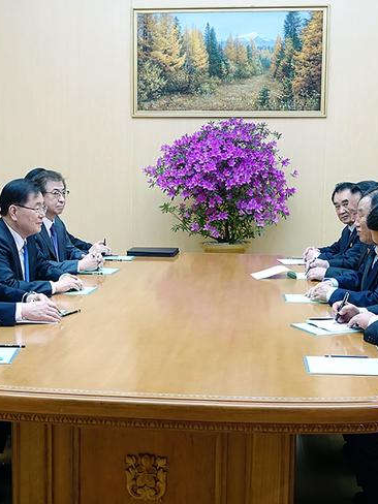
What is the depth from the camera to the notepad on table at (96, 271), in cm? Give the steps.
Edges: (79, 271), (117, 271)
Physical span across the line of sight: about 23.9 cm
Span in the image = 117 - 79 = 38 px
Focal length: about 760 px
Distance from the camera = focal length * physical span / span in the image = 760 * 23.9 / 38 = 478.0 cm
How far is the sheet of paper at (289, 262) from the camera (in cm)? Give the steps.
Edges: (278, 262), (304, 262)
Physical span across the line of sight: about 19.7 cm
Span in the image = 304 - 278 = 26 px
Distance from the camera = focal length * physical span / span in the image = 760 * 19.7 / 26 = 575.8 cm
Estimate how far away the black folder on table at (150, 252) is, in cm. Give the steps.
Edges: (126, 251), (179, 252)
Physical span across the line of sight: about 40.6 cm
Span in the image = sqrt((179 - 126)^2 + (252 - 251)^2) = 53 px
Distance from the camera = focal length * physical span / span in the image = 760 * 40.6 / 53 = 582.2 cm
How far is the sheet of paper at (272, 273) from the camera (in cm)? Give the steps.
Edges: (253, 278), (287, 267)
Physical span across the line of sight: about 21.9 cm
Span in the image = sqrt((287 - 253)^2 + (278 - 267)^2) = 36 px
Distance from the camera = focal length * physical span / span in the image = 760 * 21.9 / 36 = 462.3 cm
